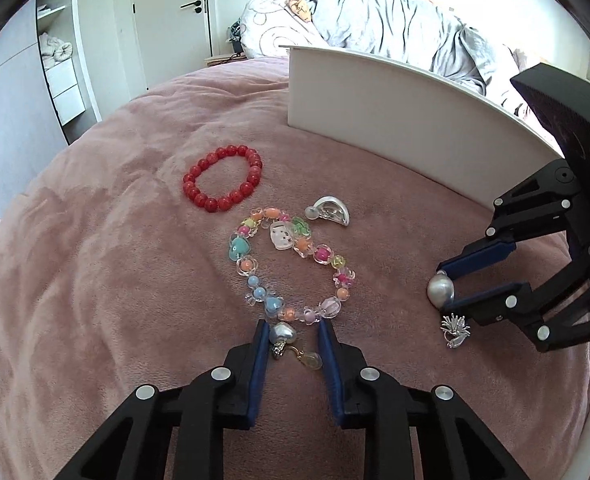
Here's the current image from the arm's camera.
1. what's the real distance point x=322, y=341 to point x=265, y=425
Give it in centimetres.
They're about 4.4 centimetres apart.
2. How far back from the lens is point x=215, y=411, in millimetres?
The camera is 56 millimetres from point x=215, y=411.
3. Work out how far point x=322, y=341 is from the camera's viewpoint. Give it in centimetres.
I'd estimate 10.1 centimetres.
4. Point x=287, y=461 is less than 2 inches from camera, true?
No.
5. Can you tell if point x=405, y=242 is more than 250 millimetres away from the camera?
No.
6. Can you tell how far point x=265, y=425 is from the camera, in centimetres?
It's about 7.8 centimetres away.
